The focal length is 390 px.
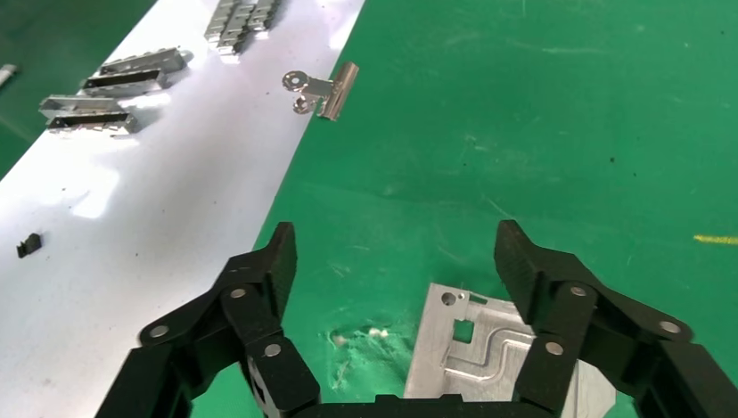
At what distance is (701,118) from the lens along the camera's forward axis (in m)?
0.299

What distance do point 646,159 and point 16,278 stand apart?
66.5 cm

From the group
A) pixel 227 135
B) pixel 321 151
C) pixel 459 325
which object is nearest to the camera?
pixel 459 325

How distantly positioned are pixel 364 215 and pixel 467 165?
0.090 meters

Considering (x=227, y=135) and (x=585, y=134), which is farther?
(x=227, y=135)

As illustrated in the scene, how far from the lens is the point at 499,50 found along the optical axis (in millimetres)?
369

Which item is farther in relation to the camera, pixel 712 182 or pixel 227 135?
pixel 227 135

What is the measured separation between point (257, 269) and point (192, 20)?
0.703 m

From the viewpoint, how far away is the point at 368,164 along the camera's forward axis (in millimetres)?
313

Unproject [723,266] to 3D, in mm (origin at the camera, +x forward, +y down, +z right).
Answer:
(237, 35, 218)

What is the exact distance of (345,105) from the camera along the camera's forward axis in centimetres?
35.2

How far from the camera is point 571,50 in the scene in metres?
0.357

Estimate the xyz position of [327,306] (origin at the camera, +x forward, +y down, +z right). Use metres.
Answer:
(0.251, 0.063, -0.027)

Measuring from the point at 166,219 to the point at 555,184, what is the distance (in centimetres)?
42.4

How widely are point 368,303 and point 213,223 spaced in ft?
0.910

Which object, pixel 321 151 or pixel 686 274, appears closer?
pixel 686 274

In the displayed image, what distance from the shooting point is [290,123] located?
0.518 meters

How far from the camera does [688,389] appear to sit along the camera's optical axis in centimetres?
8.0

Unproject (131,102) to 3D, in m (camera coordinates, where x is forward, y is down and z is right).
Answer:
(0.579, -0.159, -0.356)

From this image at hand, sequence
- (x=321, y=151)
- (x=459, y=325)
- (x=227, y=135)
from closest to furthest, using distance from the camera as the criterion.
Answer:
(x=459, y=325) < (x=321, y=151) < (x=227, y=135)

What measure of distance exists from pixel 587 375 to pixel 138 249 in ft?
1.516

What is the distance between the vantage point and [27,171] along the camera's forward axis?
1.774ft

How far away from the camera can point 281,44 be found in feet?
2.003
